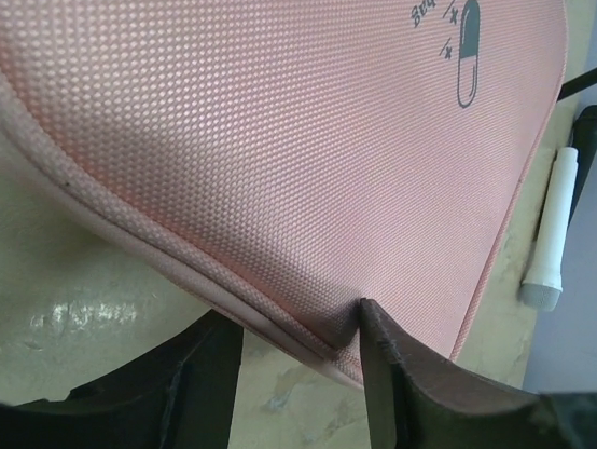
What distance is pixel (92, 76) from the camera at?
80 millimeters.
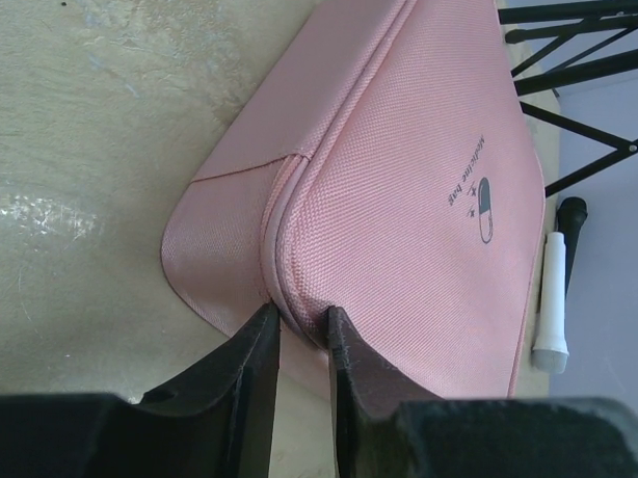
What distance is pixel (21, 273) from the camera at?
156 millimeters.
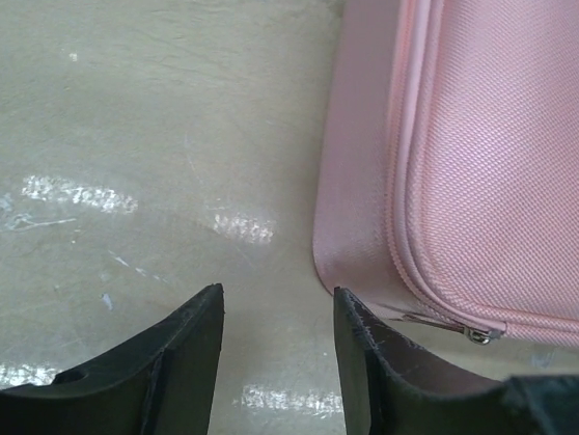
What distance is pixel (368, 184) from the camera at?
153 millimeters.
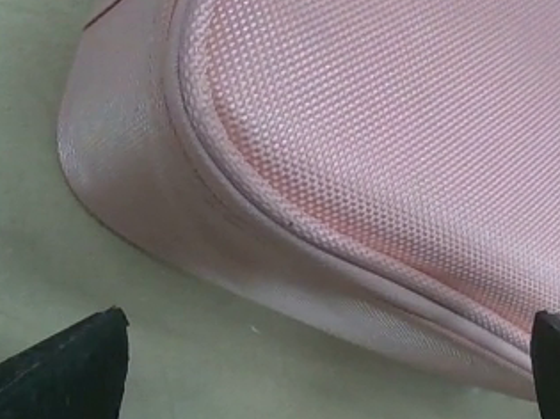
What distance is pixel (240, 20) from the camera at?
130 millimeters.
